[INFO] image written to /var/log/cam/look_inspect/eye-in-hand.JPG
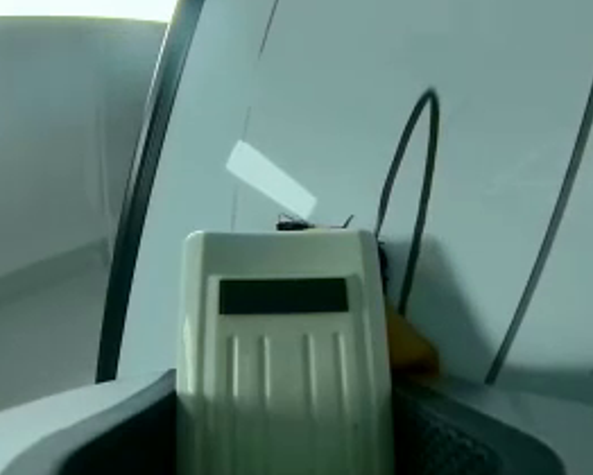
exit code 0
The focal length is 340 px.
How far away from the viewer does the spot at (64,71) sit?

That's 121.8 centimeters.

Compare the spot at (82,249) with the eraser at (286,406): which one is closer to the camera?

The eraser at (286,406), I think.

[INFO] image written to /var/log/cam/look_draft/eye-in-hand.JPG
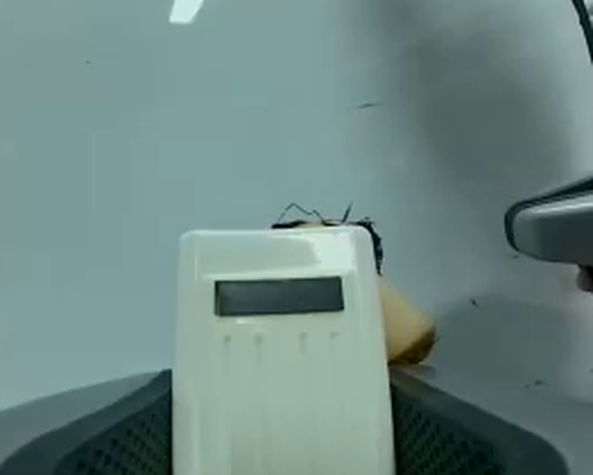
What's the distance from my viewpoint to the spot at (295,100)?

26.5 centimeters or so.

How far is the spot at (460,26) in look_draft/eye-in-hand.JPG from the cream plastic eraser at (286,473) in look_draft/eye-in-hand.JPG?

About 38.1 centimeters, straight-line.

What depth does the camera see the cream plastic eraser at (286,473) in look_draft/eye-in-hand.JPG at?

It's roughly 6.5 centimeters from the lens.

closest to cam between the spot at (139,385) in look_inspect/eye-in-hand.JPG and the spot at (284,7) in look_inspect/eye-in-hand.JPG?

I'd say the spot at (139,385) in look_inspect/eye-in-hand.JPG.

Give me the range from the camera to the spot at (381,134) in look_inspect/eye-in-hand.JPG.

10.3 centimeters or so.

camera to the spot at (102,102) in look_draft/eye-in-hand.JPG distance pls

I'd say 23.6 centimeters.

